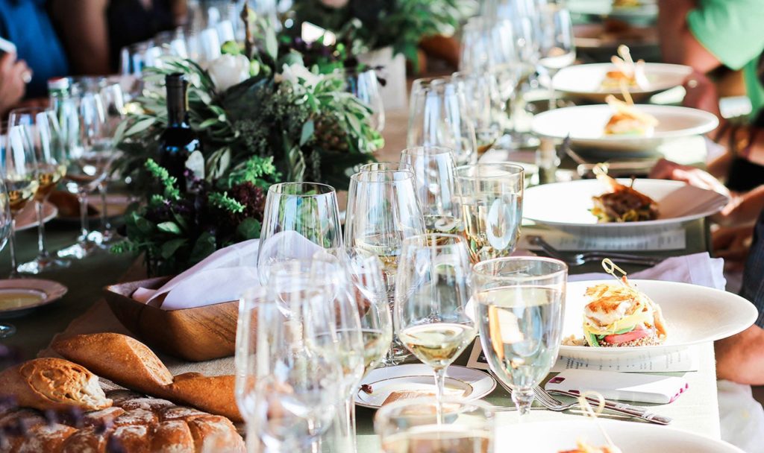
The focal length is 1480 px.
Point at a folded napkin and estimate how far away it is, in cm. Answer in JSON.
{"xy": [222, 273], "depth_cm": 173.2}
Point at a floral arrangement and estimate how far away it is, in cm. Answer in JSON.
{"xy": [239, 144], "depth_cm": 220.8}
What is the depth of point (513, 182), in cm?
178.8
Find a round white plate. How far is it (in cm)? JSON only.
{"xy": [595, 437], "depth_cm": 143.1}
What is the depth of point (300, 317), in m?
1.336
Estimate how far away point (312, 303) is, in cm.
132.7
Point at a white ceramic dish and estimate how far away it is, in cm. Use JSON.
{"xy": [579, 203], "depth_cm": 232.2}
